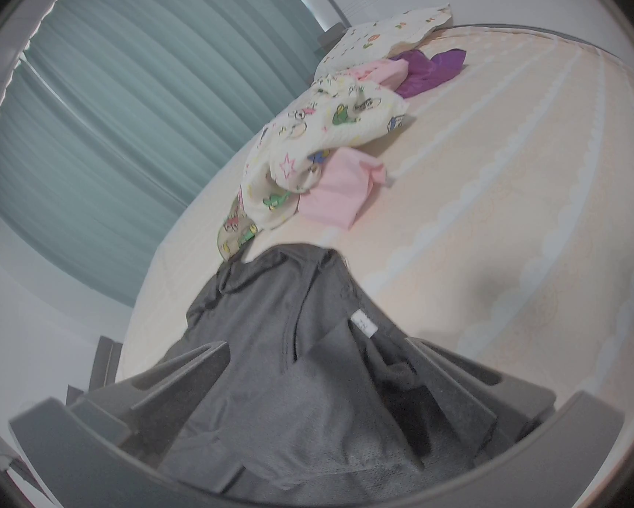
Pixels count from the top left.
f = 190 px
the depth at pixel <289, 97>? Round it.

115 cm.

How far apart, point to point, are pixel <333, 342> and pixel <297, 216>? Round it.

17 cm.

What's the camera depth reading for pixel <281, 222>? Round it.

26 cm.

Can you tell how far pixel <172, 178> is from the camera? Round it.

119 cm.

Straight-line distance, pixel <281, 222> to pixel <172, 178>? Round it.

151 cm.

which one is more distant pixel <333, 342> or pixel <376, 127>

Pixel <376, 127>.

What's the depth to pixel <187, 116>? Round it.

97 cm.

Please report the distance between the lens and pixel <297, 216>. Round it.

25 cm.

